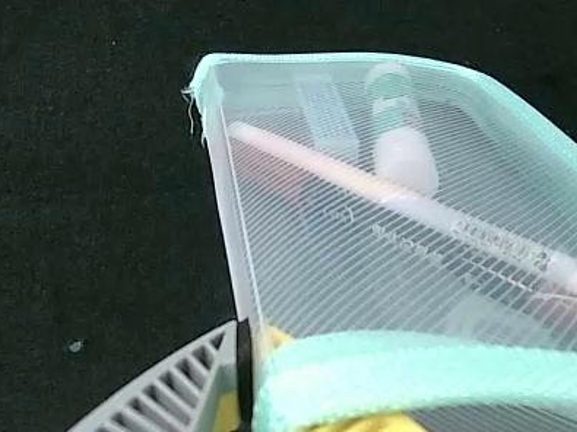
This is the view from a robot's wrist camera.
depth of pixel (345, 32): 311 mm
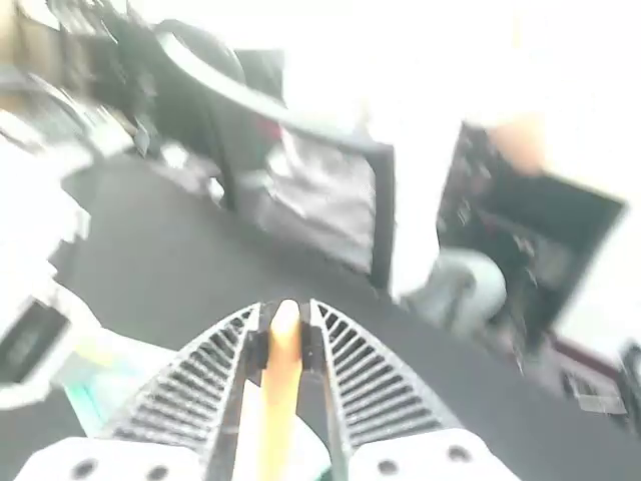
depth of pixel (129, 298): 469 mm
